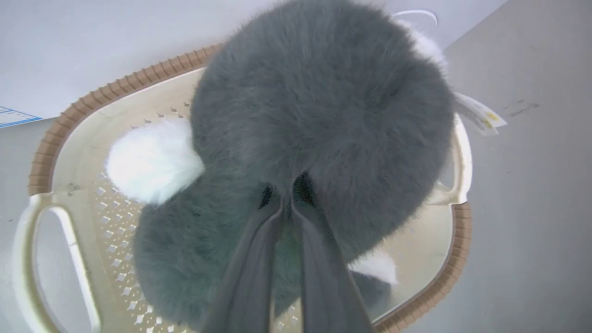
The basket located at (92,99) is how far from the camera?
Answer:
It's about 0.162 meters away.
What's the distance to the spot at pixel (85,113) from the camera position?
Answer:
Roughly 0.162 meters.
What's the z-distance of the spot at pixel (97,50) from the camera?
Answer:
Roughly 0.184 meters.
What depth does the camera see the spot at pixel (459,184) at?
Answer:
Close to 0.173 meters.
